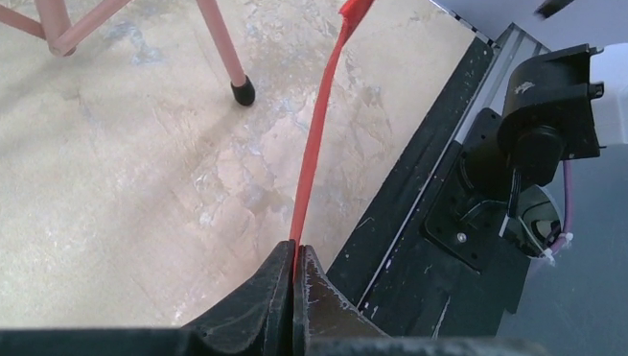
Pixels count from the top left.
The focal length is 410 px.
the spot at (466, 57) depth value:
53.8 cm
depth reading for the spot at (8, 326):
25.6 cm
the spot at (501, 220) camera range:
40.9 cm
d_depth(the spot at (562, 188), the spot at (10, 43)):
12.3 cm
